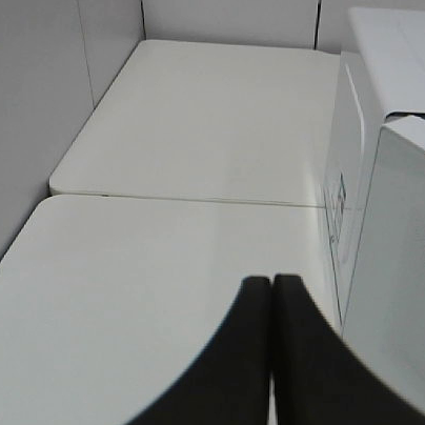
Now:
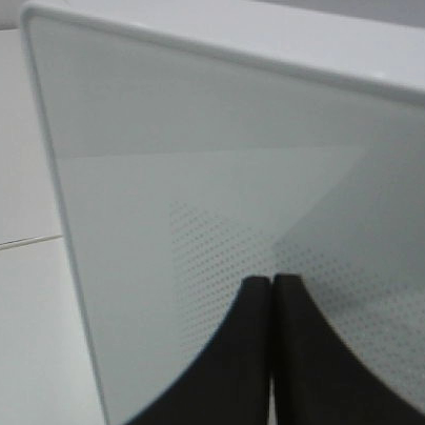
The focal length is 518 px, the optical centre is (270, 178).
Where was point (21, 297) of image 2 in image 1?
[287, 227]
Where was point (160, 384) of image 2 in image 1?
[388, 275]
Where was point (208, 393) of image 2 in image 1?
on the gripper
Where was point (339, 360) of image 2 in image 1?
on the gripper
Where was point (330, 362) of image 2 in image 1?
on the gripper
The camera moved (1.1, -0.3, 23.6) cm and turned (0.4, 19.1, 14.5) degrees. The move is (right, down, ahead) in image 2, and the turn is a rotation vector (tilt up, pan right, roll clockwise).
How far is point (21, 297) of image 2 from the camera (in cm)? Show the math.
In image 1: (287, 227)
Lens distortion: small
Without the rotation = (287, 227) rotated by (-0.4, -19.1, -14.5) degrees = (124, 249)
Disparity in x = 124 - 21 = 103 px
Pixels from centre = 124 - 270 = -146 px
Depth = (focal length * move right - pixels from centre * move ahead) / disparity = (518 * 1.1 - (-146) * 23.6) / 103 = (569.8 - (-3445.6)) / 103 = 4015.4 / 103 = 39.0 cm
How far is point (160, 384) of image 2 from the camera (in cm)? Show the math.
In image 1: (388, 275)
Lens distortion: small
Without the rotation = (388, 275) rotated by (-0.4, -19.1, -14.5) degrees = (235, 266)
Disparity in y = 266 - 384 = -118 px
Pixels from centre = 266 - 178 = 88 px
Depth = (focal length * move down - pixels from centre * move ahead) / disparity = (518 * (-0.3) - 88 * 23.6) / (-118) = (-155.4 - 2076.8) / (-118) = -2232.2 / (-118) = 18.9 cm
